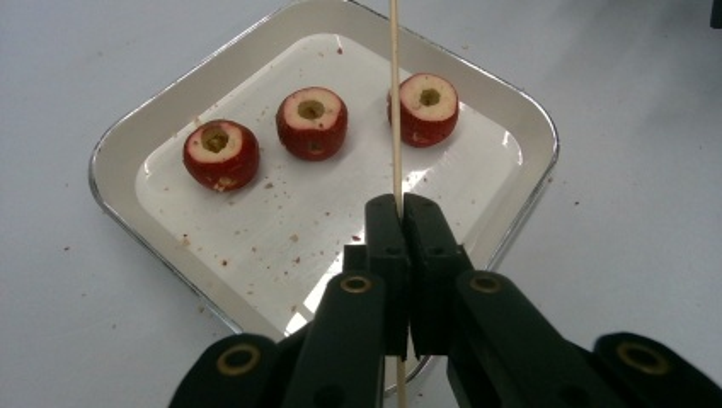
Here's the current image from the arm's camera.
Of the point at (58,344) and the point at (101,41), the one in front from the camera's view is the point at (58,344).
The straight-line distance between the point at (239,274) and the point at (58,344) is six centimetres.
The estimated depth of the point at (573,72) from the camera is twenty centimetres.
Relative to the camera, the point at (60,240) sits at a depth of fourteen centimetres.
